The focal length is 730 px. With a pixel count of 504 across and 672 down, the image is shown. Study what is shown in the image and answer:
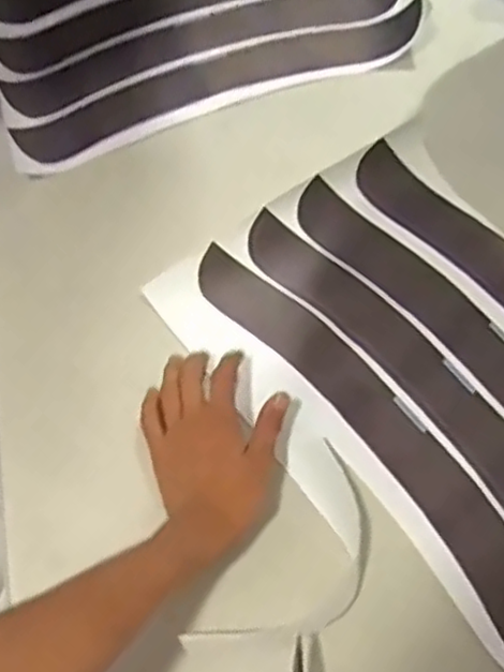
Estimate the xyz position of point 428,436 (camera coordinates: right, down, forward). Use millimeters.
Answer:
(146, 85, 614)

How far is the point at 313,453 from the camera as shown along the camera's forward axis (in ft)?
1.943

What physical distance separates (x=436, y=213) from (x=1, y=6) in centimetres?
49.6

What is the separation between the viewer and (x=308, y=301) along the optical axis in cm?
66.0

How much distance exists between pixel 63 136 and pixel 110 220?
0.354ft

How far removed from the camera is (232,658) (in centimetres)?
51.6

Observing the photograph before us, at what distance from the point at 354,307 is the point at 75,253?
0.317 meters

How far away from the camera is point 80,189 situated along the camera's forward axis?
28.85 inches

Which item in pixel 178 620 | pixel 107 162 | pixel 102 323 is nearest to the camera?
pixel 178 620

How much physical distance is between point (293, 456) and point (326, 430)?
40 millimetres

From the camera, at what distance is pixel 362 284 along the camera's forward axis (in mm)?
664

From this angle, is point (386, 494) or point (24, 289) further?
point (24, 289)

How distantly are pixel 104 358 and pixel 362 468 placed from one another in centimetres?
39.8

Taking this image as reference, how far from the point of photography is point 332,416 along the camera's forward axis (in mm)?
618

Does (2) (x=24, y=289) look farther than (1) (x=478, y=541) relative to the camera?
Yes

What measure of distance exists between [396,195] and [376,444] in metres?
0.224

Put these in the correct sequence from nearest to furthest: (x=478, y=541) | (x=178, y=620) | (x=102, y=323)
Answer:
(x=178, y=620), (x=478, y=541), (x=102, y=323)

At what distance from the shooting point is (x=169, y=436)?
56.9cm

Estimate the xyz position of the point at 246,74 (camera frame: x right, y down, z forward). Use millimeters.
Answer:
(-7, -265, 753)

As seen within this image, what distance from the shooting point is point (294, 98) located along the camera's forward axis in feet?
2.476

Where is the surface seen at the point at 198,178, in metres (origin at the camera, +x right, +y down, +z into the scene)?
(-0.057, -0.168, 0.782)

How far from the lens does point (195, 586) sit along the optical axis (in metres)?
0.547
